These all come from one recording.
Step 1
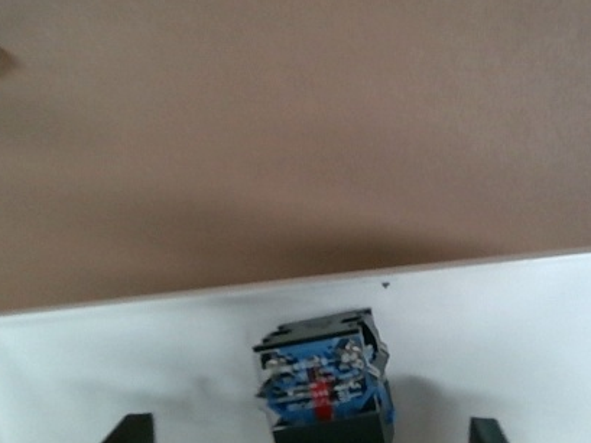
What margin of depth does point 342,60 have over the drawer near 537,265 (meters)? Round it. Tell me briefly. Close to 0.20 m.
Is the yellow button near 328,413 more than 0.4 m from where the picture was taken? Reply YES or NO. NO
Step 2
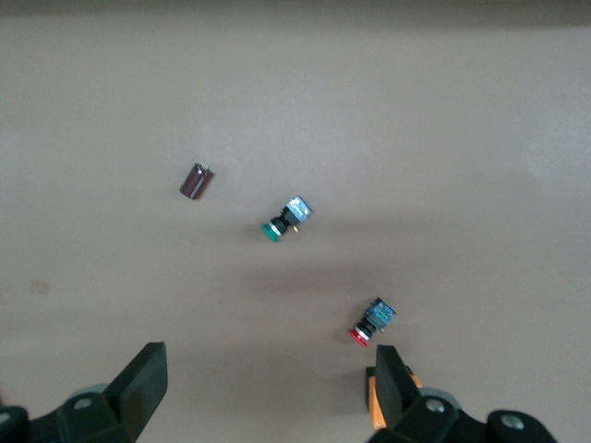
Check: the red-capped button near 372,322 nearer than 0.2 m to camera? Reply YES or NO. NO
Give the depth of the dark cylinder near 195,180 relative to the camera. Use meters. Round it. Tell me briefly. Somewhere near 0.54 m.
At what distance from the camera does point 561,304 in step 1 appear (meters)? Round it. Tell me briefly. Approximately 0.18 m.
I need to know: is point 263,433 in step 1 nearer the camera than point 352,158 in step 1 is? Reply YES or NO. YES
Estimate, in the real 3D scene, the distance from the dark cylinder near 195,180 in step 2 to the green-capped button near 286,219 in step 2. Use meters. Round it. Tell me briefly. Approximately 0.15 m.
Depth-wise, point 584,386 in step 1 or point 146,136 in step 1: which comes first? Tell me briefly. The closer one is point 584,386 in step 1.
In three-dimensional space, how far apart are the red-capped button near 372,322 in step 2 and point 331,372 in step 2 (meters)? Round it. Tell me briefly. Close to 0.12 m.
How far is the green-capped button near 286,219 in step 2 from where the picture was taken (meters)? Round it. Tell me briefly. The green-capped button near 286,219 in step 2 sits about 0.56 m away.
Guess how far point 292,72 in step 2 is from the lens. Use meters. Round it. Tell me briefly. Roughly 0.55 m from the viewpoint.
